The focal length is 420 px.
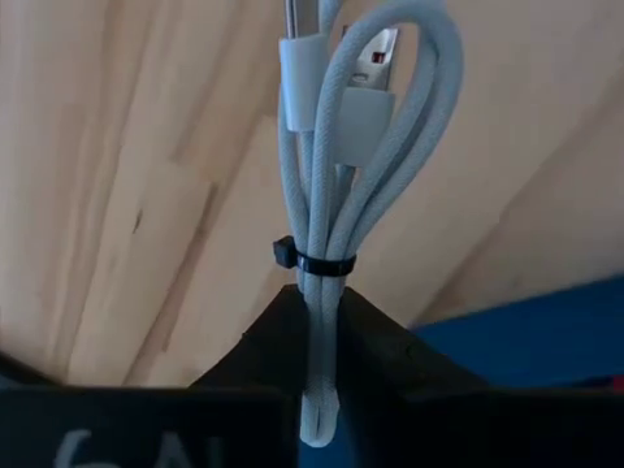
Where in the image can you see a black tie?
(312,264)

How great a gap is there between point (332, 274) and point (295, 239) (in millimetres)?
11

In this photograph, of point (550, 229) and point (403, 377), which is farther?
point (550, 229)

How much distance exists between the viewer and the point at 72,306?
30.9 cm

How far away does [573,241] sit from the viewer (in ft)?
0.73

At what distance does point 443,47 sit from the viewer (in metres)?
0.08

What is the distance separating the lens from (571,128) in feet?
0.65

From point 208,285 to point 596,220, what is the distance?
0.22m

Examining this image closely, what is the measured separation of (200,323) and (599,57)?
0.27m

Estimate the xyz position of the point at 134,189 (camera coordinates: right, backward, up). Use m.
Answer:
(-0.109, -0.251, 0.027)

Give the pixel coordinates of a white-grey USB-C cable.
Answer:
(365,143)

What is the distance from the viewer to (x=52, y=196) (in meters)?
0.26

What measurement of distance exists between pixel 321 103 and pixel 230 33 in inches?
5.72

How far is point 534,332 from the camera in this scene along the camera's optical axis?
209 mm

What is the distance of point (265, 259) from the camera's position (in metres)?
0.26

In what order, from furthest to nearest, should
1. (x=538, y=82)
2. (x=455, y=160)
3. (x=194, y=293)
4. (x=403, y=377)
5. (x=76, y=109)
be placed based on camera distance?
(x=194, y=293), (x=76, y=109), (x=455, y=160), (x=538, y=82), (x=403, y=377)

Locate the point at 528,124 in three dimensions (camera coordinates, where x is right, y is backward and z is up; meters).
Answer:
(0.099, -0.199, 0.050)

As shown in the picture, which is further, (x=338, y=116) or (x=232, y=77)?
(x=232, y=77)

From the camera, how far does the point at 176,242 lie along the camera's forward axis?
0.866 feet
